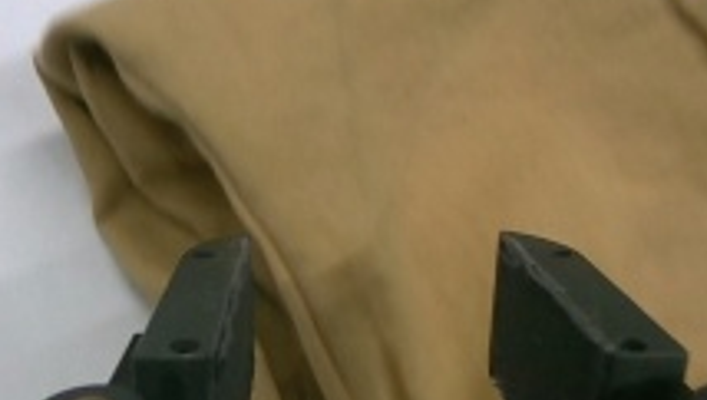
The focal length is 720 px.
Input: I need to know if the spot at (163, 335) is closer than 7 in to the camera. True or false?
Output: True
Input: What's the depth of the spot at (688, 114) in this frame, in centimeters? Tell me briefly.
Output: The spot at (688, 114) lies at roughly 21.9 cm from the camera.
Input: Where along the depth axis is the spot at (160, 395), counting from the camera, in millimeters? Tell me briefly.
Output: Looking through the camera, the spot at (160, 395) is about 69 mm away.
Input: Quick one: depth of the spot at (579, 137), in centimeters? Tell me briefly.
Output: From where the picture was taken, the spot at (579, 137) is about 20.1 cm away.
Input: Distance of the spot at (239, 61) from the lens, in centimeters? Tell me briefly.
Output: In this image, the depth of the spot at (239, 61) is roughly 14.6 cm.
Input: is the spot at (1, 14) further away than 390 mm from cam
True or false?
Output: False
